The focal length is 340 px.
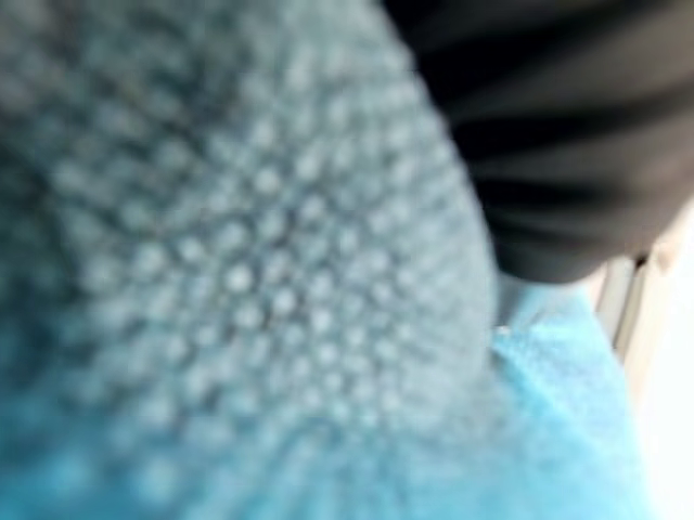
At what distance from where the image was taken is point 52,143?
4.8cm

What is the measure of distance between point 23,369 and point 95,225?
0.022m

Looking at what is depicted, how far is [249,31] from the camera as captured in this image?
0.167 ft

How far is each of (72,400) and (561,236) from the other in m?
0.083

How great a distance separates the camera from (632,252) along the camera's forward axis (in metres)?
0.066

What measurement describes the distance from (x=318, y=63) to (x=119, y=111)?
31 mm

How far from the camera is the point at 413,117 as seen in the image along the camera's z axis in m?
0.045

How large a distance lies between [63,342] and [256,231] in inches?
1.26

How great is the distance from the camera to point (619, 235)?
60 millimetres

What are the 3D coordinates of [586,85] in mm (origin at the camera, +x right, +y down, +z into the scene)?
(28, -24, 41)

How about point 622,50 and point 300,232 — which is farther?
point 300,232

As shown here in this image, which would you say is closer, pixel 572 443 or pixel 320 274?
pixel 320 274

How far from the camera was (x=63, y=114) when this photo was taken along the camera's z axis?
0.048m

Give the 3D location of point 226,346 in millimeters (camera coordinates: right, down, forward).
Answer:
(-16, 8, 41)

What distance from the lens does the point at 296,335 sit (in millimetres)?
44

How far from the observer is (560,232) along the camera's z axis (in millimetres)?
61

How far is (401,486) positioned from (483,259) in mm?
36

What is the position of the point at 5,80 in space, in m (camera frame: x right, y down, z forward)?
(-0.047, -0.027, 0.045)

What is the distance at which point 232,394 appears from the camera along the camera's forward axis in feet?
0.134
